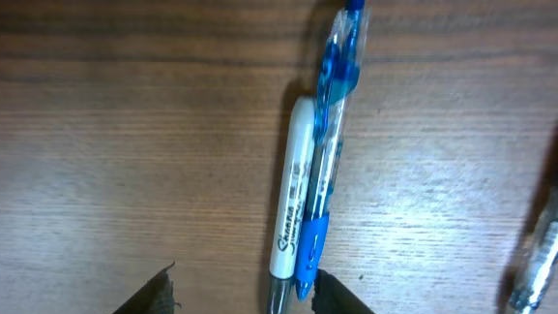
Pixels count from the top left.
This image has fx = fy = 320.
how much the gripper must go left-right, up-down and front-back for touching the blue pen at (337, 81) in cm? The fingertips need to go 3.3 centimeters right, 5.4 centimeters up and 4.4 centimeters forward.
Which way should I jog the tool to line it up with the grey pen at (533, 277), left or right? Looks like right.
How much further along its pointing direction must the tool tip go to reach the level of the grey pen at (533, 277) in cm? It's 4.1 centimeters.
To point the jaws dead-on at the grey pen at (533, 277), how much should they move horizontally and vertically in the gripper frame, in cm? The in-plane displacement from the gripper axis to the grey pen at (533, 277) amounts to 13.4 centimeters right and 3.3 centimeters down.
